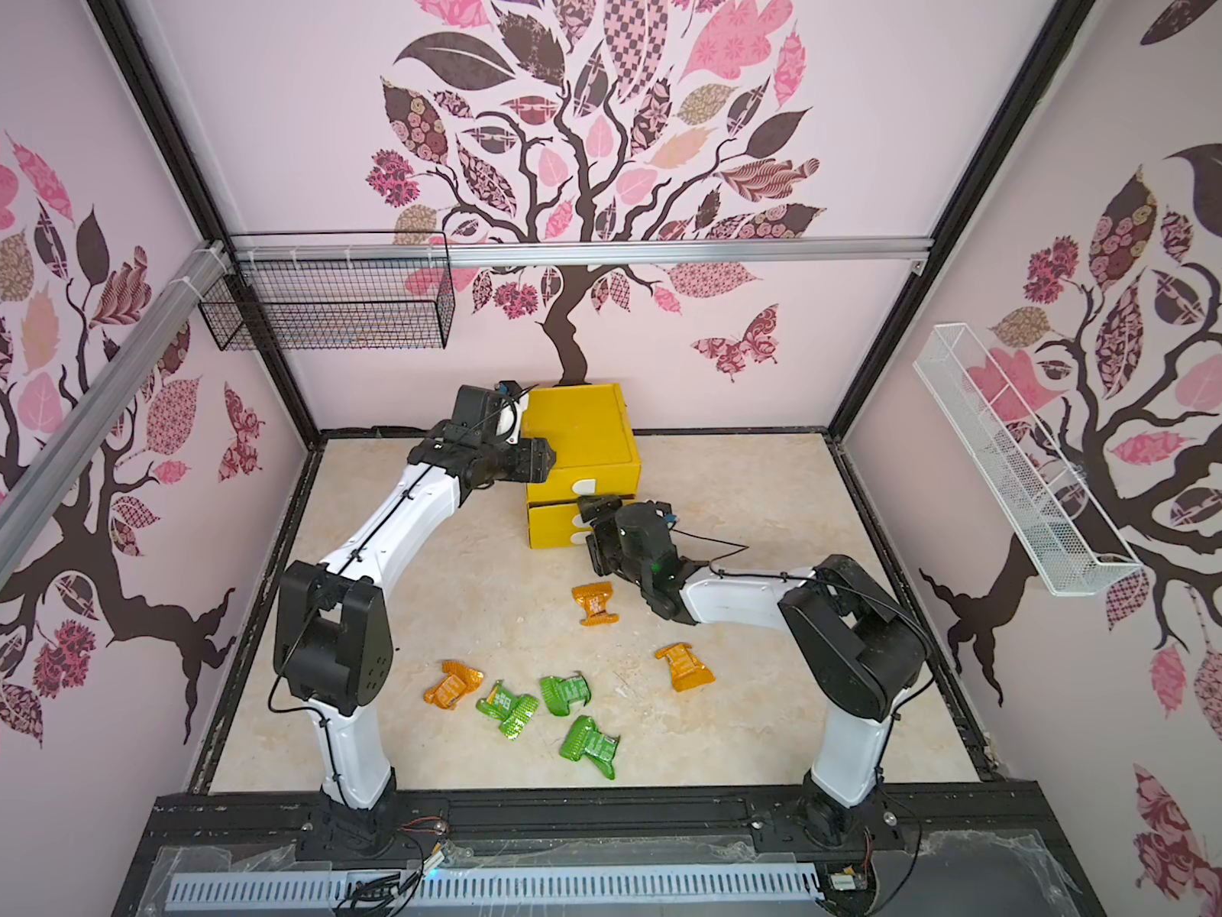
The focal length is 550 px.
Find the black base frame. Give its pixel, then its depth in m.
(953, 852), 0.732 m
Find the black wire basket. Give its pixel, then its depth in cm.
(273, 292), 107.0 cm
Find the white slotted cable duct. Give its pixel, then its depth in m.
(789, 882), 0.716 m
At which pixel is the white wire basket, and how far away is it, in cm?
(1045, 509), 76.2 cm
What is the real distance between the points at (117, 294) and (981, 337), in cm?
124.7
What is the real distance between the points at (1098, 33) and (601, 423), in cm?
79.7
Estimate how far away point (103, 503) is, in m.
0.700
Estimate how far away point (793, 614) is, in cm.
51.5
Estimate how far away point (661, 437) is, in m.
1.249
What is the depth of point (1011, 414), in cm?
81.2
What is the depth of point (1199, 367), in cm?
57.8
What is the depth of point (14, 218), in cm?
58.2
